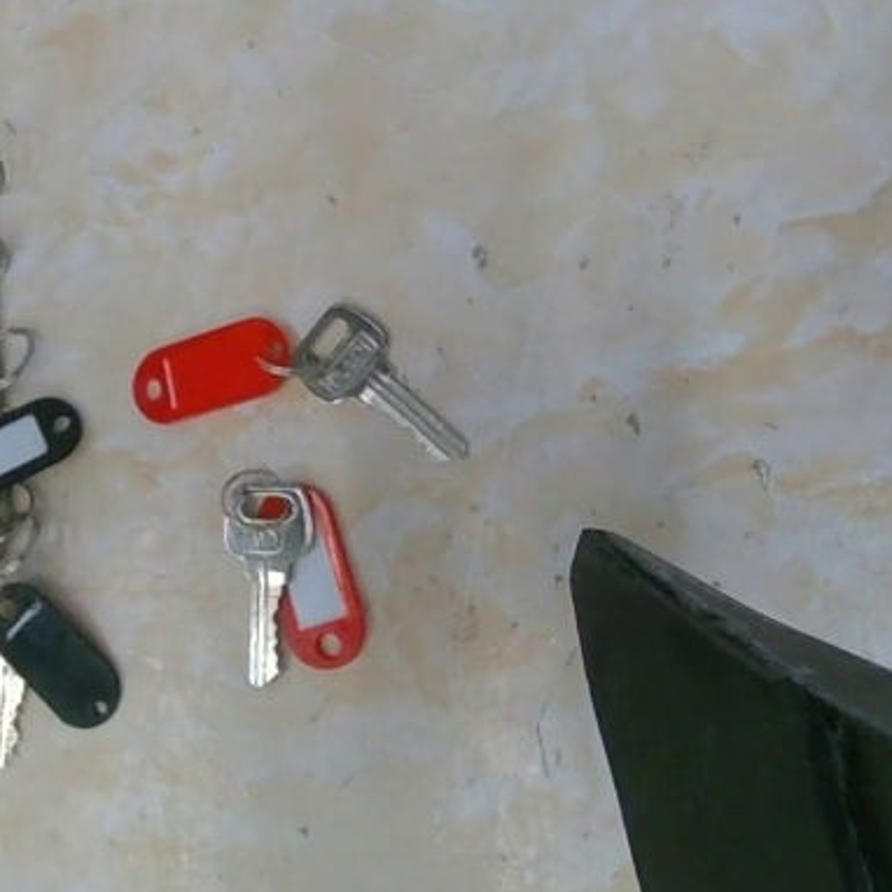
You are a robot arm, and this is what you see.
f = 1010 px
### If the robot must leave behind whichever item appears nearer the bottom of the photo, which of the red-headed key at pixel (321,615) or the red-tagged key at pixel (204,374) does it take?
The red-tagged key

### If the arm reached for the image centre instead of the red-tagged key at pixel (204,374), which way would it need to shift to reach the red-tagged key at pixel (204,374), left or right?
Left

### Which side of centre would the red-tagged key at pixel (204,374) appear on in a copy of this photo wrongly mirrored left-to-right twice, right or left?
Left

